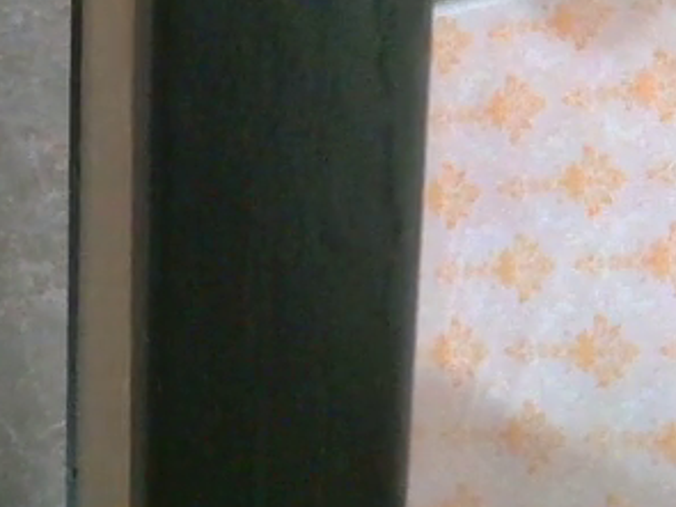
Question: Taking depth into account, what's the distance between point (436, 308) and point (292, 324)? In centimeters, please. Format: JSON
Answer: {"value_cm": 78.2}

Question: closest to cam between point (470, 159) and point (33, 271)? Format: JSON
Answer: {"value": "point (33, 271)"}

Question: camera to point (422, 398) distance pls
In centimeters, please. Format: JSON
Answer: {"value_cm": 82.7}

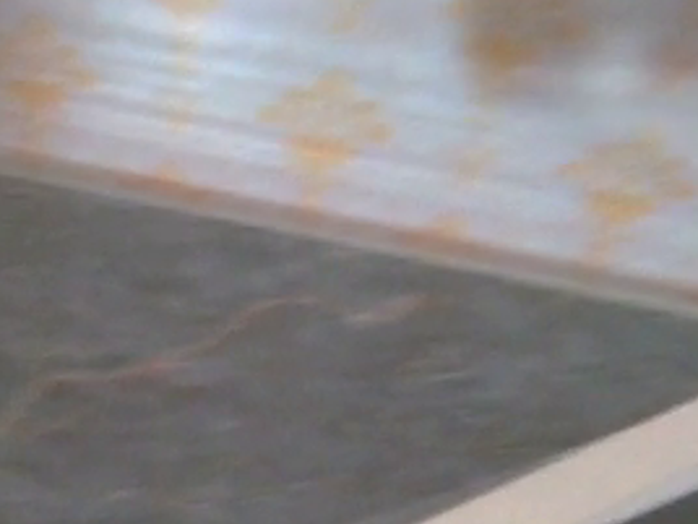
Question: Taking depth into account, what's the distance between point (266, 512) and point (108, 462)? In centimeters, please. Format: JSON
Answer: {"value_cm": 5.8}

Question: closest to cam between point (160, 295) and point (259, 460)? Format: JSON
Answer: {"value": "point (259, 460)"}

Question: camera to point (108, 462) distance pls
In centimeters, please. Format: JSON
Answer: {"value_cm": 34.4}

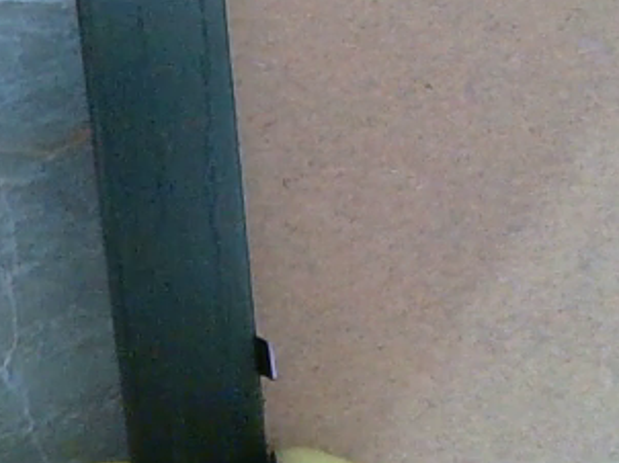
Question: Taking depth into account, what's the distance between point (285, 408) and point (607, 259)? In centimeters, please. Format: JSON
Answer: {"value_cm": 4.7}

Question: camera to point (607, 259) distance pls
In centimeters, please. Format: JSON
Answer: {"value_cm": 11.2}

